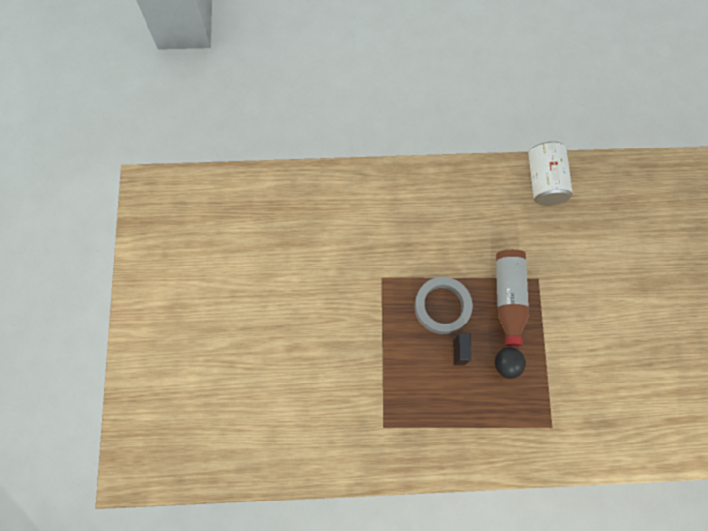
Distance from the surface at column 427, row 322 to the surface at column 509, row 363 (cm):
16.6
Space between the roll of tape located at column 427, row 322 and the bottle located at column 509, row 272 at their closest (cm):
4.7
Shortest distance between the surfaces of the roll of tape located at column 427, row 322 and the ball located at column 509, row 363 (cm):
7.8
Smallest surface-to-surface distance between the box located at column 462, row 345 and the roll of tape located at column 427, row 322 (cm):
1.4
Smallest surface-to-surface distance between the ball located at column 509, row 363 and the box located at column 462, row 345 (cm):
5.0
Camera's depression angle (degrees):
73
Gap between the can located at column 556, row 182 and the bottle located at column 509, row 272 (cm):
11.6
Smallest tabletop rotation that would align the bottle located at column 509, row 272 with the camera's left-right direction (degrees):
88
